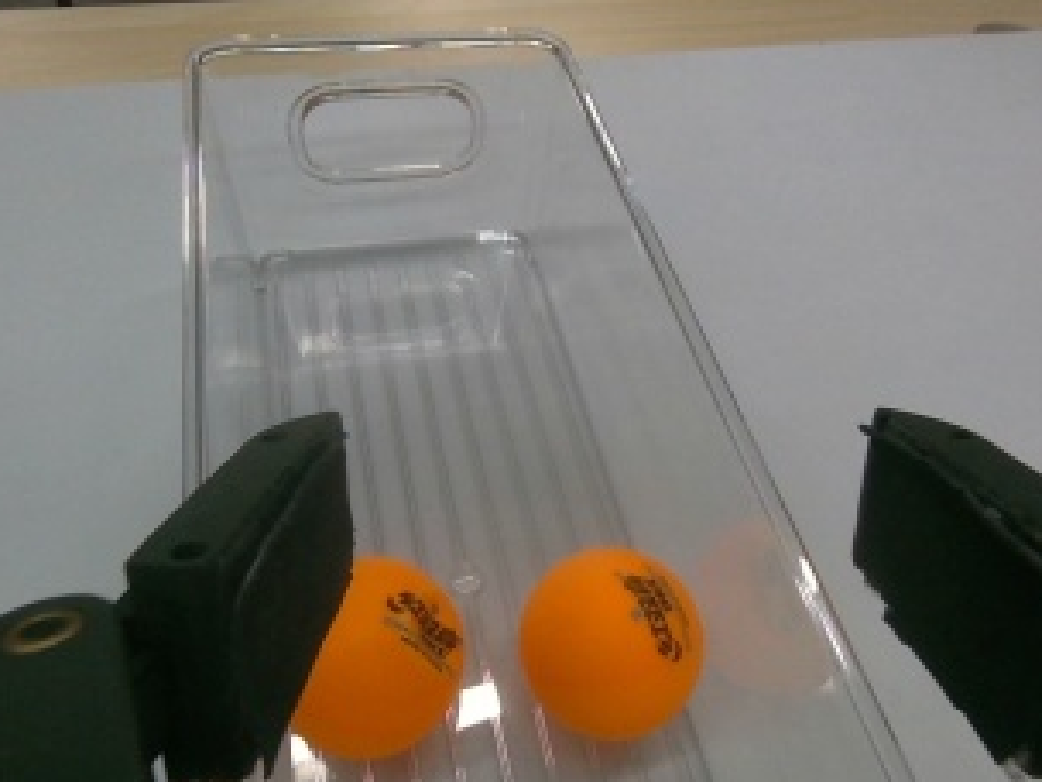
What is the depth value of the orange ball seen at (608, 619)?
14.9 centimetres

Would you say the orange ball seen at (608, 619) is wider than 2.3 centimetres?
Yes

